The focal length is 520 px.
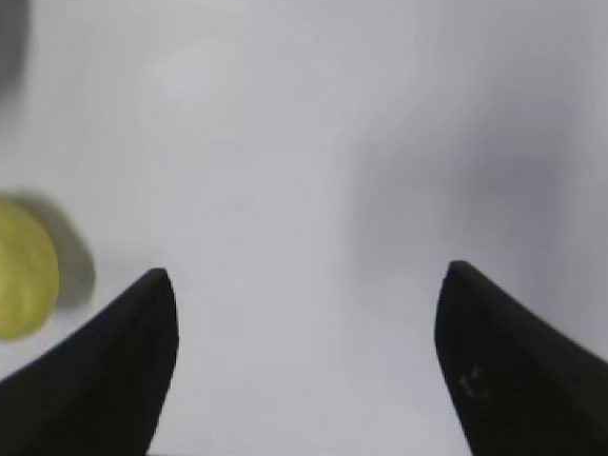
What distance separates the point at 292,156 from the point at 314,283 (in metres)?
0.08

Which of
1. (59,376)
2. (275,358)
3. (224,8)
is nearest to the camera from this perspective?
(59,376)

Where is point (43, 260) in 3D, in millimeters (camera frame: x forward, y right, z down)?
(285, -140, 17)

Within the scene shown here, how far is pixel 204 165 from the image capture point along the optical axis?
0.985 feet

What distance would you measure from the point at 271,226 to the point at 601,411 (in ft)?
0.82

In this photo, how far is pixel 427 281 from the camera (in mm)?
315

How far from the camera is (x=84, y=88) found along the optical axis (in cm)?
29.0

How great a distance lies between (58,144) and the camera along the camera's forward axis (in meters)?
0.30

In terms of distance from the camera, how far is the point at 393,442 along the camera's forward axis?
35.3 cm

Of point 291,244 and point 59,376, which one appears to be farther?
point 291,244

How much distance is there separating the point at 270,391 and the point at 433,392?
0.11m

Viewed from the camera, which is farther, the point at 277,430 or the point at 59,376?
the point at 277,430

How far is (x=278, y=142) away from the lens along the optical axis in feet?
0.96

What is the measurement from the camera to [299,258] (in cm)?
31.5

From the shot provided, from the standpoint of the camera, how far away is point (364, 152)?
0.955 ft

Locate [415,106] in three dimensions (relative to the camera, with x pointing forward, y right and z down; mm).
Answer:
(281, 61, -67)

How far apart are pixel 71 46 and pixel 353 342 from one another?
0.24 m
